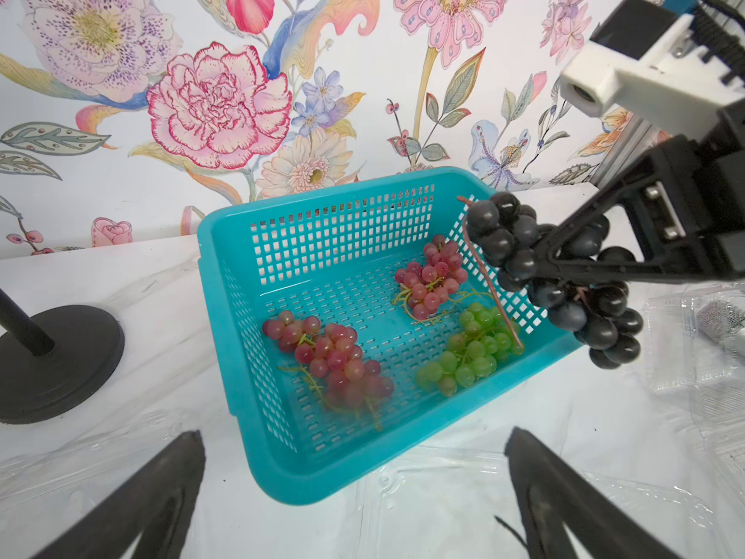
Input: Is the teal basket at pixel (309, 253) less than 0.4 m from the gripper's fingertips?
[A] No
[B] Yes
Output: B
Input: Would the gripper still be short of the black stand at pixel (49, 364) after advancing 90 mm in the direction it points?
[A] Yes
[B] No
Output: A
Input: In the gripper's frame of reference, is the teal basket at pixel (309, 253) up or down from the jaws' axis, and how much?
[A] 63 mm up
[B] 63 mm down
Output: B
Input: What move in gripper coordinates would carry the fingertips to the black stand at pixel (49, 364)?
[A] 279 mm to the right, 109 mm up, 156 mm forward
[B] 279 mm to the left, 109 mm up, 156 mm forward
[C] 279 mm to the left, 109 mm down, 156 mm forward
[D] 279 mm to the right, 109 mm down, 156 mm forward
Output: C
